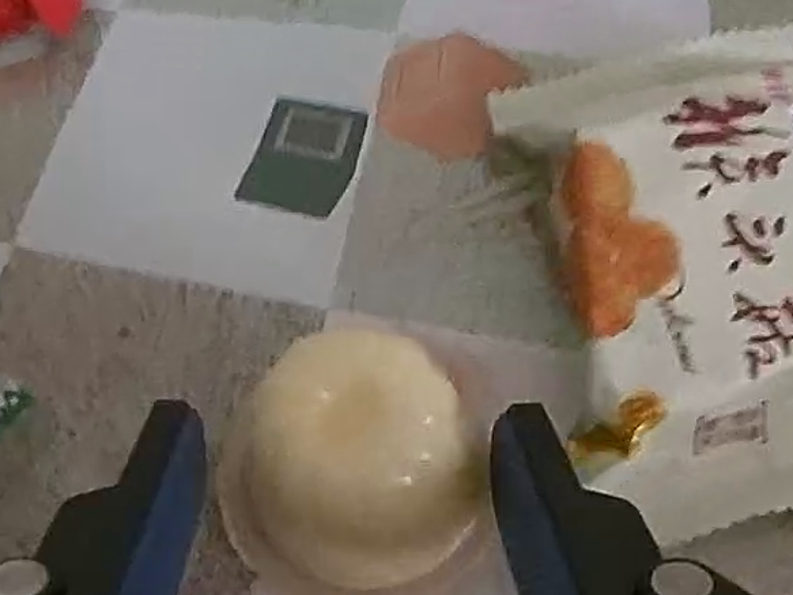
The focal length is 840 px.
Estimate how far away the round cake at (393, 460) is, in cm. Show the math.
True span ~ 3.0 cm
Edge pixels: (246, 460), (482, 460)
Apparent span = 482 - 246 = 236 px
Depth = focal length * true span / apparent span = 840 * 3.0 / 236 = 10.7 cm
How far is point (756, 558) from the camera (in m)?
0.115
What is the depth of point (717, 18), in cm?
17.0
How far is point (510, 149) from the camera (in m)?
0.160
